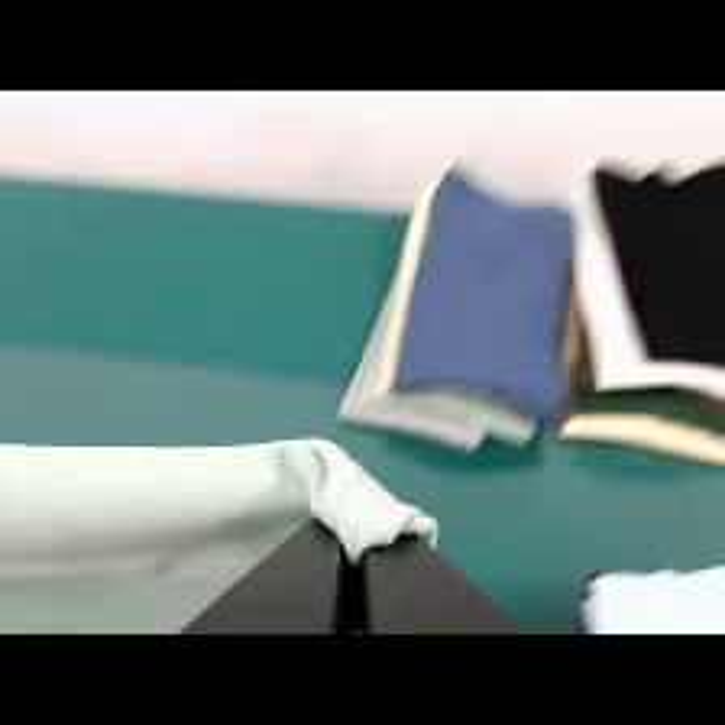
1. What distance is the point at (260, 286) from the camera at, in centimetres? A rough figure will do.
Roughly 95 cm from the viewpoint.
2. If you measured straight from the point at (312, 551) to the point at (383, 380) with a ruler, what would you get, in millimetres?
695 mm
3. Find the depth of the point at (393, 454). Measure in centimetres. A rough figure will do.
78 cm or so.
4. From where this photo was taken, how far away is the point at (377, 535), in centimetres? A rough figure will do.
It's roughly 14 cm from the lens.
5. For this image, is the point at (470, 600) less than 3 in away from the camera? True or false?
false
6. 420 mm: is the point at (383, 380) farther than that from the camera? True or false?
true
